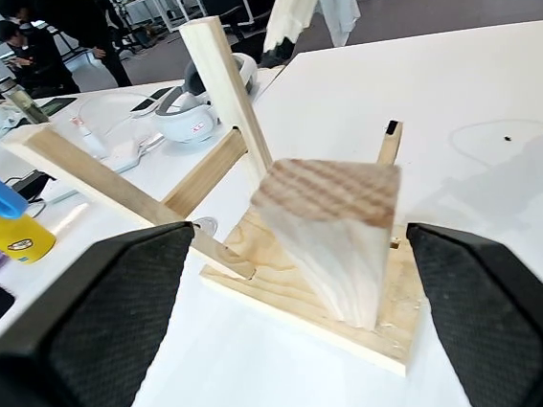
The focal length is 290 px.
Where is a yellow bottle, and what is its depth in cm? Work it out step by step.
Pixel: (20, 237)
Edge pixels: (3, 252), (25, 215)
Size in pixels = sqrt((25 - 3)^2 + (252 - 215)^2) = 43 px
True size ≈ 6.9 cm
Distance = focal length * true size / size in pixels = 290 * 6.9 / 43 = 46.5 cm
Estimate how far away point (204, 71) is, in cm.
24.9
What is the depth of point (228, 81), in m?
0.25
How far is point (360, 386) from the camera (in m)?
0.24
